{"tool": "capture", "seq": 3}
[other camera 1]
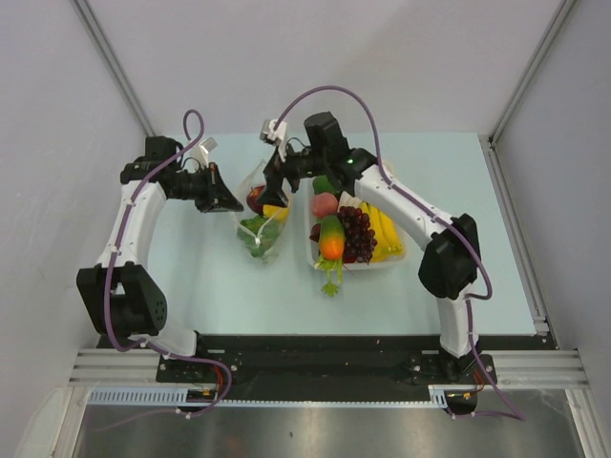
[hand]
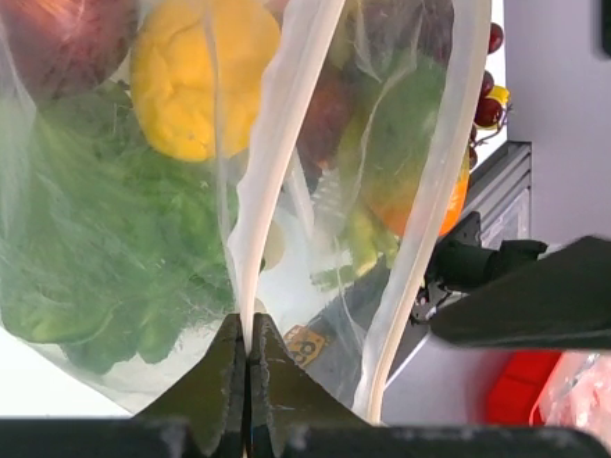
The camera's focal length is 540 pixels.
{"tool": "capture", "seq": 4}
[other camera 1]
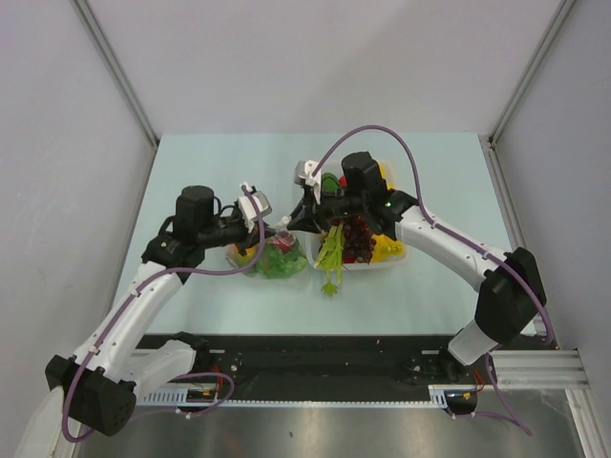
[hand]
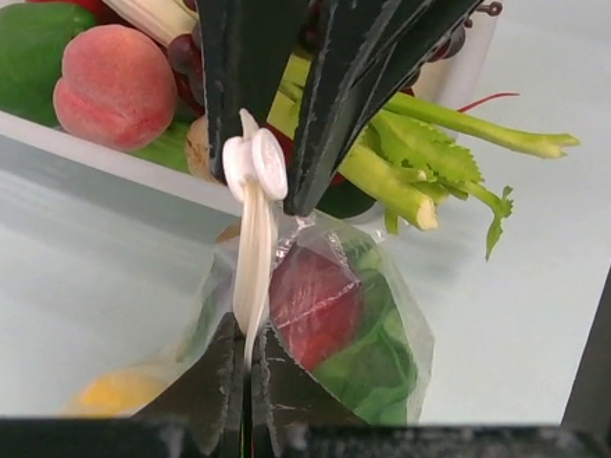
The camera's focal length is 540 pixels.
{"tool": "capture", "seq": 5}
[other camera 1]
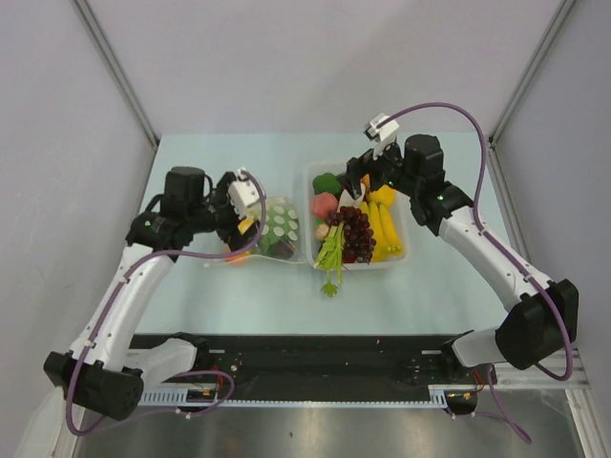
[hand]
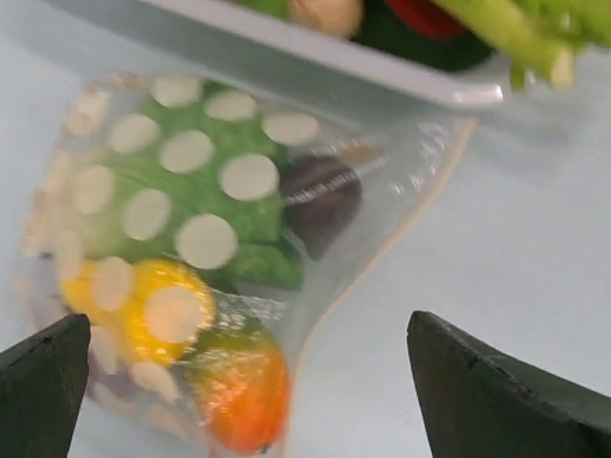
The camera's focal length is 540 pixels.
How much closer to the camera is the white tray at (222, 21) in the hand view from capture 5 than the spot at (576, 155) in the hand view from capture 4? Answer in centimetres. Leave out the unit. 11.9
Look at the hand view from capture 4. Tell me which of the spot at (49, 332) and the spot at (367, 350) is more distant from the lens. spot at (49, 332)
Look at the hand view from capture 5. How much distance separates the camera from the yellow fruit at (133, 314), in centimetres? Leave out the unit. 27.5
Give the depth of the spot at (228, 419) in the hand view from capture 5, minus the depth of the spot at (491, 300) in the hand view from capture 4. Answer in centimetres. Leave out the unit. -9.0
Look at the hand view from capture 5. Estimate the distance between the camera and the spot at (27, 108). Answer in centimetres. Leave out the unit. 42.5
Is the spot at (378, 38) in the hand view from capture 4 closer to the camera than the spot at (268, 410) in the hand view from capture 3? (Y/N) N
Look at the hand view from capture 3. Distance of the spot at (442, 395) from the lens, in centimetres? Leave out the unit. 80.0
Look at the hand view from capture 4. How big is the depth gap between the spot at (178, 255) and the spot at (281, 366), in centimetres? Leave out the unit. 28.9
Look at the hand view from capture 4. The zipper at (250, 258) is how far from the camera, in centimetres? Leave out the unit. 12.7
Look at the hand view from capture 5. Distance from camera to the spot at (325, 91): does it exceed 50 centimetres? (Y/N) N
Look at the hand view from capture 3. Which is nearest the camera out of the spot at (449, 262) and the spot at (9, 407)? spot at (9, 407)
